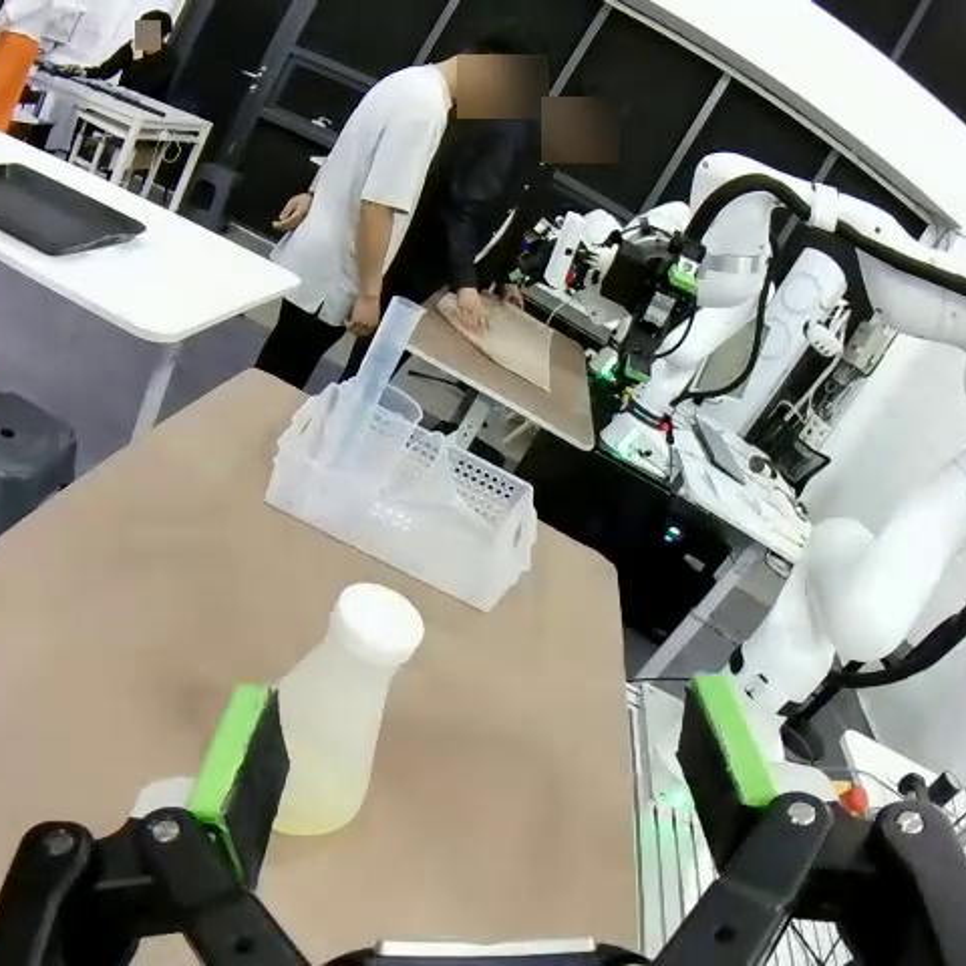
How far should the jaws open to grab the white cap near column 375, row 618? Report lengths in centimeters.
5.0 centimetres

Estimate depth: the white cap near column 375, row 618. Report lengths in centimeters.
39.3 centimetres

